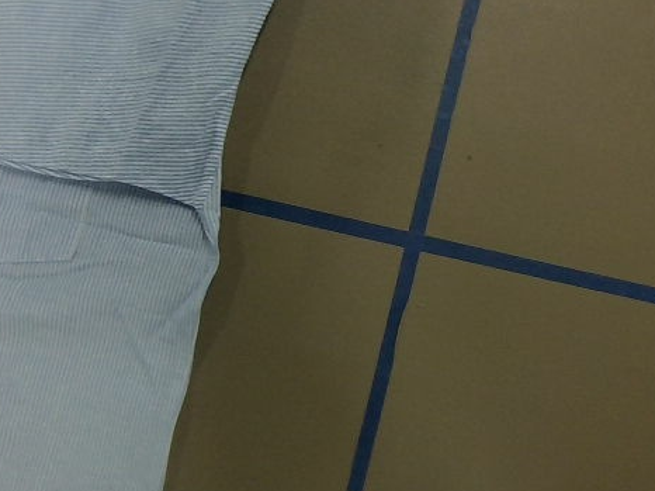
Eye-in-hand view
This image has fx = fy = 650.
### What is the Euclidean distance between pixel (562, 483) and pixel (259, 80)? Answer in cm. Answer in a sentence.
Between pixel (562, 483) and pixel (259, 80), the distance is 30.5 cm.

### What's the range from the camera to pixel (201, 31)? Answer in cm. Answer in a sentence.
Relative to the camera, pixel (201, 31) sits at a depth of 38.5 cm.

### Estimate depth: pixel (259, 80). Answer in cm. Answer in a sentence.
Along the camera's viewing axis, pixel (259, 80) is 39.1 cm out.

